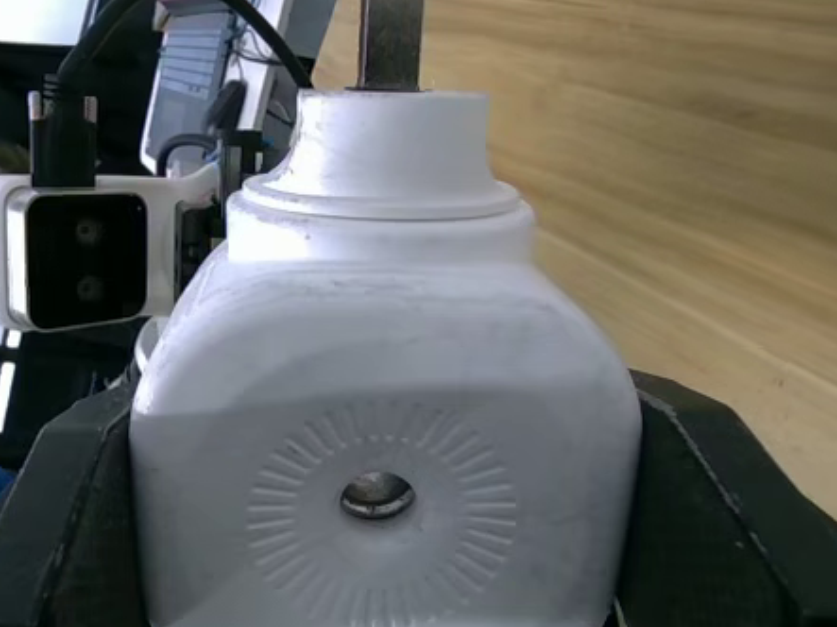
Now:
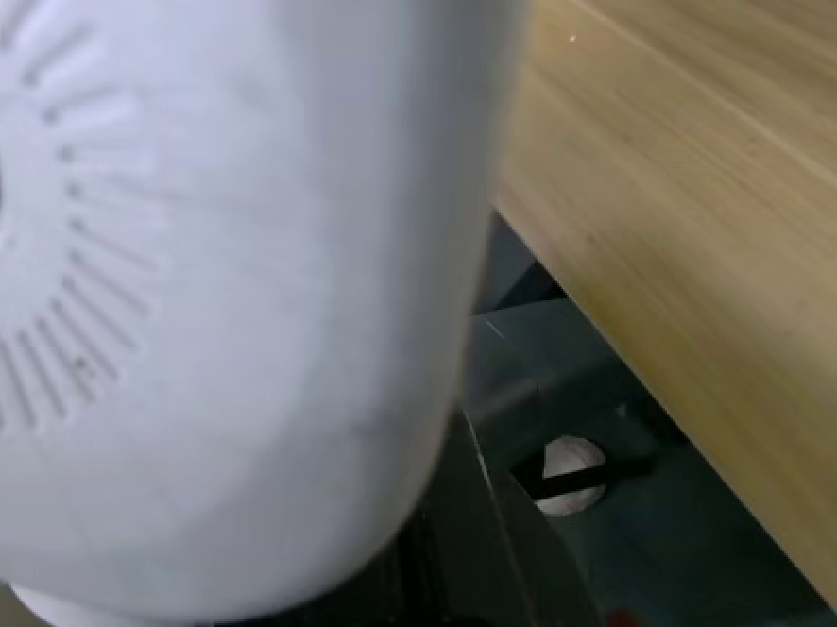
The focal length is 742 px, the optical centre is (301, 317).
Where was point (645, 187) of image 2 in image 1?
hidden
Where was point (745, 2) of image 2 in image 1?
[638, 215]
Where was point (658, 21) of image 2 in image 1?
[578, 235]
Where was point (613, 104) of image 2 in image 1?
hidden
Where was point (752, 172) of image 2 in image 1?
[679, 350]
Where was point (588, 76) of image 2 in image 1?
hidden
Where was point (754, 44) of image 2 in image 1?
[653, 247]
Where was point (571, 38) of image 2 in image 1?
hidden
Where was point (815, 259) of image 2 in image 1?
[745, 417]
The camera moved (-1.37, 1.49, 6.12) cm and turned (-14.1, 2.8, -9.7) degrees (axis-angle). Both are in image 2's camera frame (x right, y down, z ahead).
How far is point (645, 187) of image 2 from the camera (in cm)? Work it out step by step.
In image 1: hidden, so can't triangulate
Depth: about 30.9 cm
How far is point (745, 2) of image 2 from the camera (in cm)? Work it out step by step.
In image 1: (638, 215)
Lens distortion: too large to triangulate
Depth: about 28.7 cm
